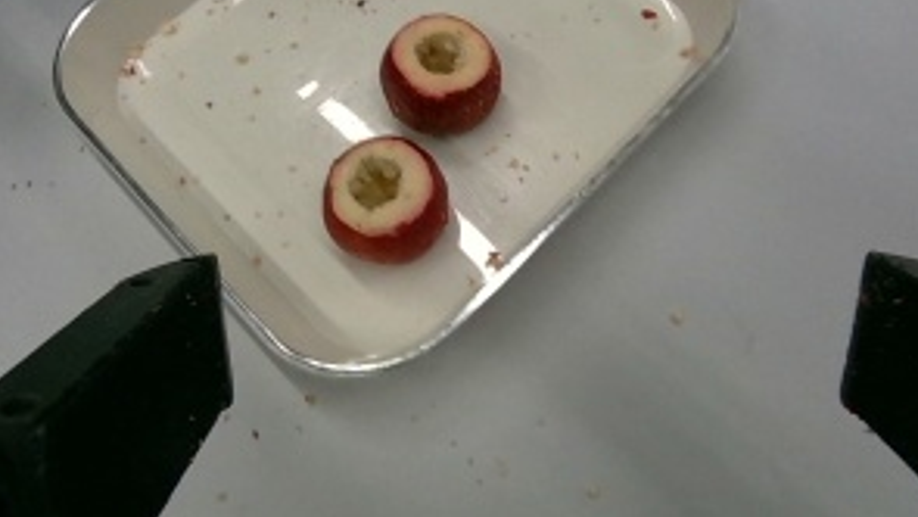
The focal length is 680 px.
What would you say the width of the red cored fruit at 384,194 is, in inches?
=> 1.1 inches
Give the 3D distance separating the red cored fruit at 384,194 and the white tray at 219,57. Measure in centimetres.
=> 8.2 centimetres
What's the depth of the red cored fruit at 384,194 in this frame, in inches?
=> 6.4 inches
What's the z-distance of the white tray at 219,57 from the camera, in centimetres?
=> 20.5 centimetres
